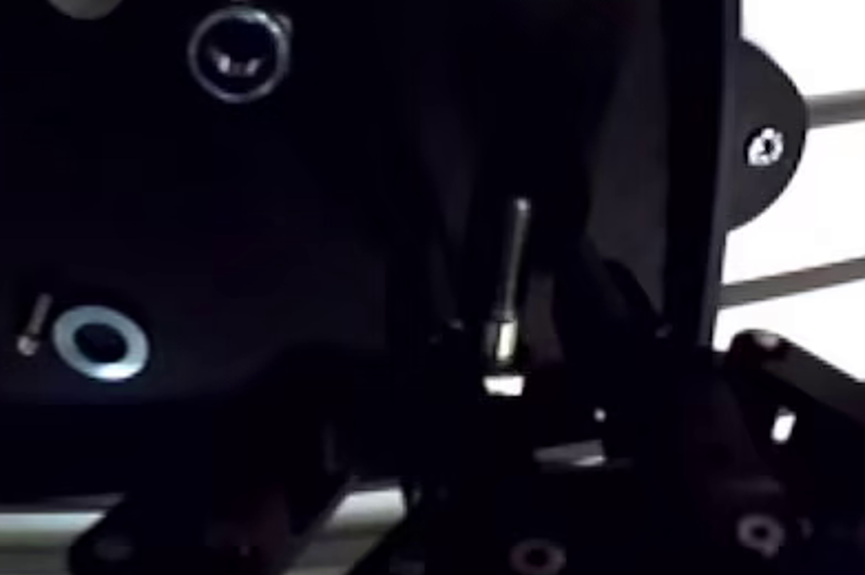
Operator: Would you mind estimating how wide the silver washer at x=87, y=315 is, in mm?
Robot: 24 mm, roughly.
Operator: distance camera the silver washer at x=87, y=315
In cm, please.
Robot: About 18.7 cm from the camera.
